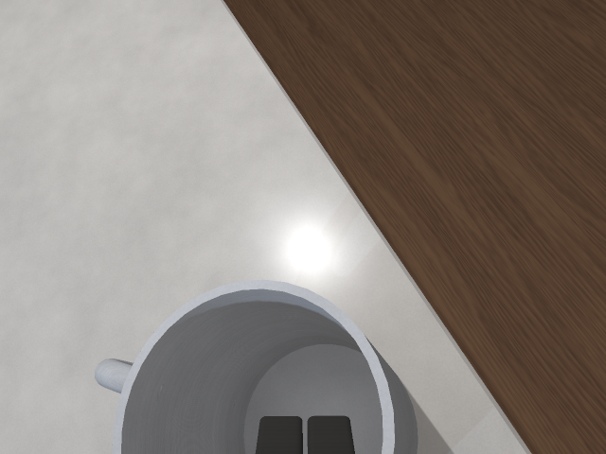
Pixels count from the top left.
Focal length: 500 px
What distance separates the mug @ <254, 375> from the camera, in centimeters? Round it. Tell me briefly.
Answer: The distance from the camera to the mug @ <254, 375> is 24cm.
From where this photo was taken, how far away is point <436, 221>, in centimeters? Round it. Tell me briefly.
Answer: Relative to the camera, point <436, 221> sits at a depth of 109cm.
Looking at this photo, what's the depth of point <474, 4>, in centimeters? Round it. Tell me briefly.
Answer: In camera coordinates, point <474, 4> has a depth of 128cm.
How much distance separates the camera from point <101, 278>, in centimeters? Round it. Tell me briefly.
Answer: Looking through the camera, point <101, 278> is about 30cm away.
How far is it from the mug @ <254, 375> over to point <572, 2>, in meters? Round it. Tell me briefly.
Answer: Point <572, 2> lies at a distance from the mug @ <254, 375> of about 1.33m.
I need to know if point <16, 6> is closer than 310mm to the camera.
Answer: Nope.
